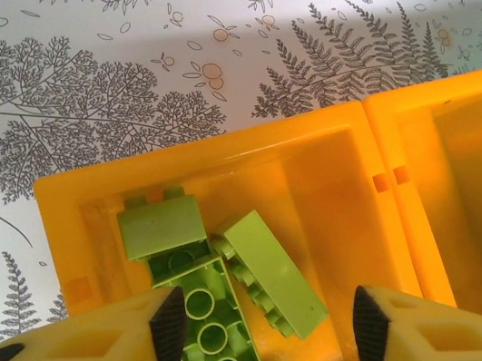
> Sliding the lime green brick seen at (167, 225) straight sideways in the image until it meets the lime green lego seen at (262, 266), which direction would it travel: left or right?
right
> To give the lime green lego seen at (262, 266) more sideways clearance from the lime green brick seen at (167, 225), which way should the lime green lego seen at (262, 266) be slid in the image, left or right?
right
